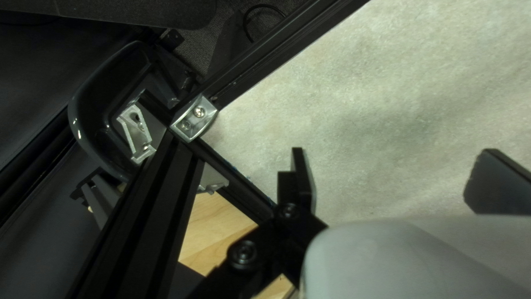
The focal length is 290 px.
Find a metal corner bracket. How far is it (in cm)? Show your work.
Pixel: (193, 118)
Edge pixels: (178, 135), (210, 102)
Apparent size = sqrt((210 - 178)^2 + (135 - 102)^2) = 46 px
True size ≈ 3.5 cm
Depth = focal length * true size / apparent size = 290 * 3.5 / 46 = 22.1 cm
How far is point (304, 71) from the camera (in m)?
0.21
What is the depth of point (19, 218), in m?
0.45
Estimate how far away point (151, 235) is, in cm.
16.1
